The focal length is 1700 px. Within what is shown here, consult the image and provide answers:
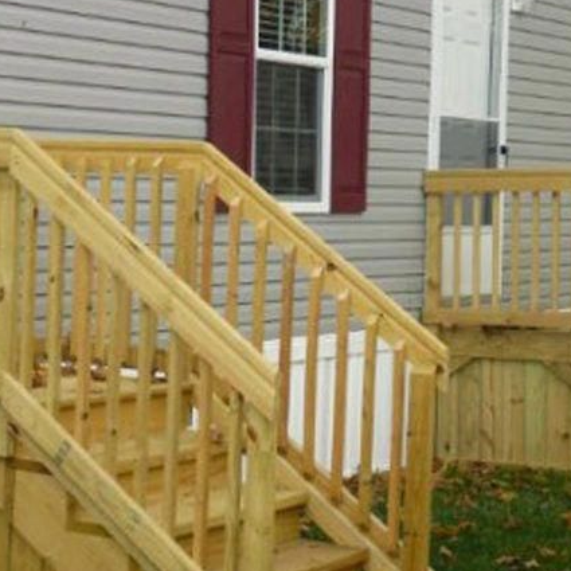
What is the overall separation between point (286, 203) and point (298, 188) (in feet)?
0.57

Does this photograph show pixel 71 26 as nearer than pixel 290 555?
No

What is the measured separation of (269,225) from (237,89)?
87.0 inches

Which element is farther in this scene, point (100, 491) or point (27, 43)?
point (27, 43)

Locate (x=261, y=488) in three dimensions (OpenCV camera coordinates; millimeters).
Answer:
(-70, 589, 4928)

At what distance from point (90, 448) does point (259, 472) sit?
925mm

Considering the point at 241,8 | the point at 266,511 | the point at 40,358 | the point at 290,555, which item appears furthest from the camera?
the point at 241,8

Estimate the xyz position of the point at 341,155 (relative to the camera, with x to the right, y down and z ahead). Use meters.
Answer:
(0.31, -0.71, 9.31)

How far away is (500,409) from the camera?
9.52 metres

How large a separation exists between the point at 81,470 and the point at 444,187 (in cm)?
506

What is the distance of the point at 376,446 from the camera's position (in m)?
9.68

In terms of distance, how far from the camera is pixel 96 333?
673cm

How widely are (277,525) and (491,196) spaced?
512cm

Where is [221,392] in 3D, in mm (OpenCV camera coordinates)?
(-253, 421, 6653)

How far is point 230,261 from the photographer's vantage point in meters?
6.48

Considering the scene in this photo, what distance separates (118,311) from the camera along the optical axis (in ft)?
17.6

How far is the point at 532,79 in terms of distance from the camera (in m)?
11.2

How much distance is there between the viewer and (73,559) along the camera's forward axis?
5.39 meters

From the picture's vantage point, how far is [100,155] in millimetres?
6454

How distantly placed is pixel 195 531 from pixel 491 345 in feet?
15.2

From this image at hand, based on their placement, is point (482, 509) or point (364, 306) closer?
point (364, 306)

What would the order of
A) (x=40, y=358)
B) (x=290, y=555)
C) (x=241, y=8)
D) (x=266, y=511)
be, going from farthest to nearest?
(x=241, y=8) → (x=40, y=358) → (x=290, y=555) → (x=266, y=511)

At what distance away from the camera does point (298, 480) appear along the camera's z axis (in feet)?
20.9
